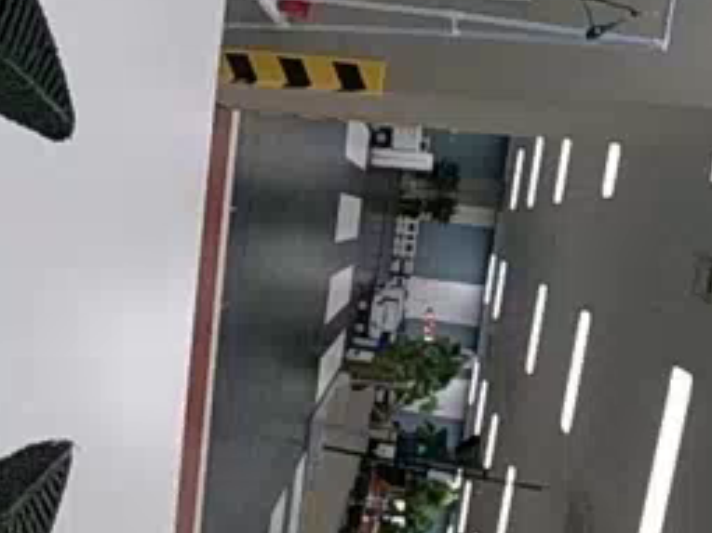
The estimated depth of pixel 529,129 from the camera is eight feet.
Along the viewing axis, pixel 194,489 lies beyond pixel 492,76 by four feet.
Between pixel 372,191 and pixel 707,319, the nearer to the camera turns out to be pixel 707,319.
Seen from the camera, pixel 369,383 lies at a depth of twenty-nine feet.
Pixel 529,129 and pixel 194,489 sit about eight feet from each other.
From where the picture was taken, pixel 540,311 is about twenty-seven feet away.
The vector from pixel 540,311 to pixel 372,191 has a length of ten feet.
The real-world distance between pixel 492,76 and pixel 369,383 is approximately twenty-three feet.
